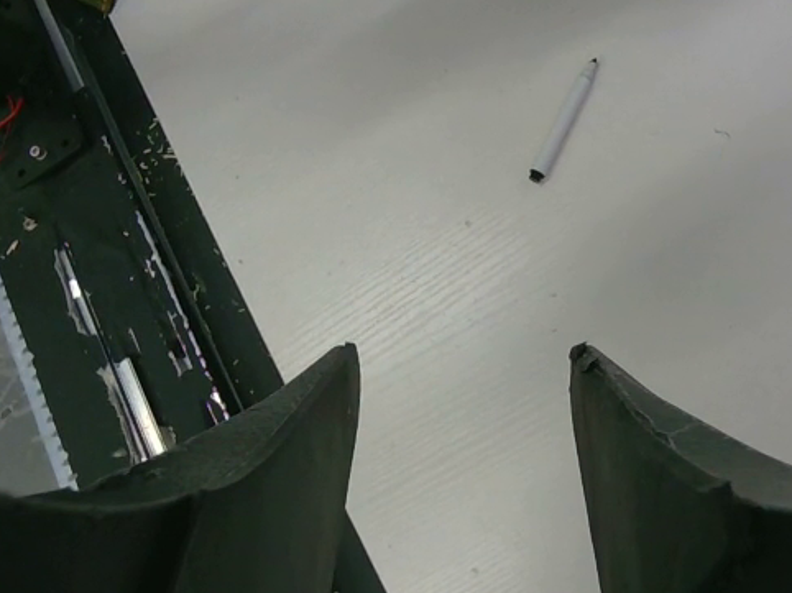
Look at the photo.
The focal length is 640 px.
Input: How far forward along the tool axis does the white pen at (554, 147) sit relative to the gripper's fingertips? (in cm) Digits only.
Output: 22.7
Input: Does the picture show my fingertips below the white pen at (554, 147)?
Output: yes
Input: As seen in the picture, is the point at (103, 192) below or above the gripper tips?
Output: above
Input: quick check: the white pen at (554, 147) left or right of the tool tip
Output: right
